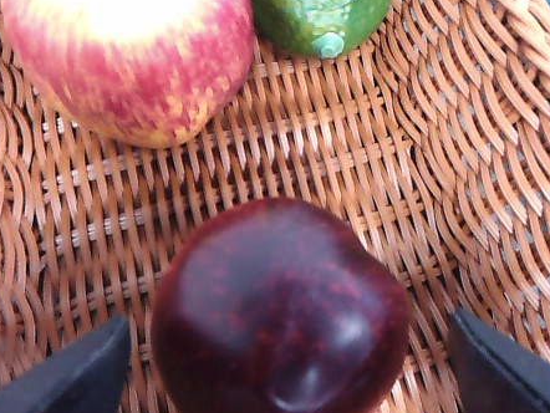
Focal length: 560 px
Seen from the camera, the plum at <280, 331> lies at a depth of 11.6 cm.
From the viewpoint of this photo, the red-yellow fruit at <127, 18> is 14.2 cm away.
The estimated depth of point <377, 281> from the camera is 12.7 cm.
From the camera's viewpoint, the farther of point <452, 161> and point <517, 116> is point <452, 161>.
Judging by eye, point <309, 149> is 20.0 cm from the camera.
Judging by eye, point <212, 19> is 15.2 cm from the camera.
From the camera's viewpoint, the farther of point <344, 250> and point <419, 406> is point <419, 406>.
